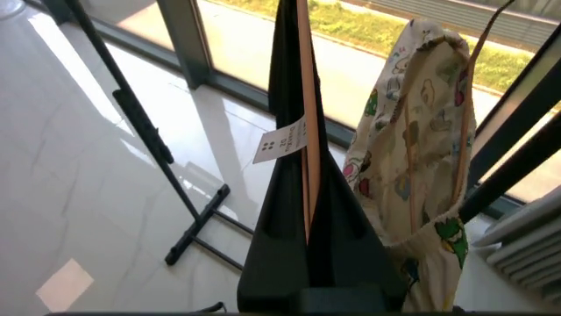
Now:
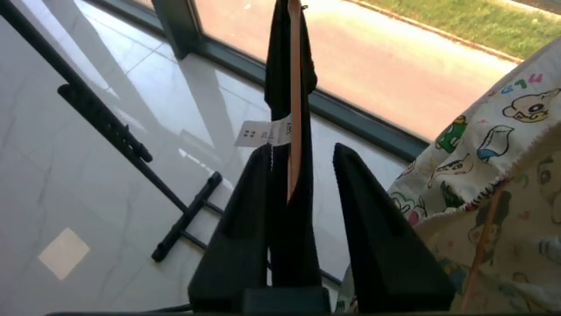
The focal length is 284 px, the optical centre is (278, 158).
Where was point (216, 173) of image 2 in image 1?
[225, 185]
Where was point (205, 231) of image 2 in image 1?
[215, 236]
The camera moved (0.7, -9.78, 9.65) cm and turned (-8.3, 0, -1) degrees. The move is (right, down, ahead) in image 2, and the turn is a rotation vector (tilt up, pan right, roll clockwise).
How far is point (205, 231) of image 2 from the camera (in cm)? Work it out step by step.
Same point in image 1: (215, 236)
Lens distortion: small
Without the rotation = (215, 236) rotated by (8.3, 0, 1) degrees = (216, 192)
Disparity in y = 192 − 231 = -39 px
Pixels from centre = 192 − 158 = 34 px
Depth = (focal length × move down − pixels from centre × move ahead) ÷ disparity = (284 × (-9.78) − 34 × 9.65) ÷ (-39) = (-2777.52 − 328.1) ÷ (-39) = -3105.62 ÷ (-39) = 79.6 cm
